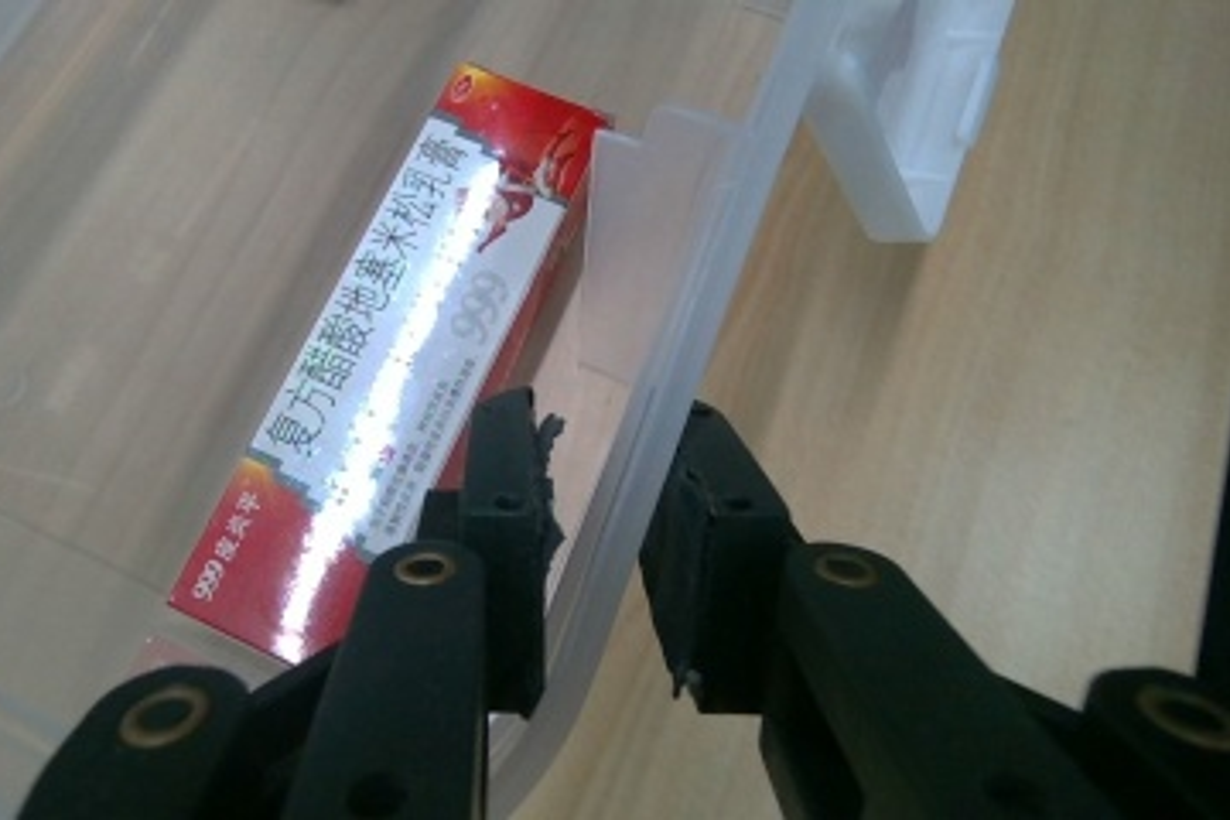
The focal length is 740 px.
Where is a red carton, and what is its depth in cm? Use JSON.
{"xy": [415, 346], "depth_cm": 17.6}
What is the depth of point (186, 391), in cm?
19.6
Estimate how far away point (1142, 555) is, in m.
0.175
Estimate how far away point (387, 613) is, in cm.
6.7
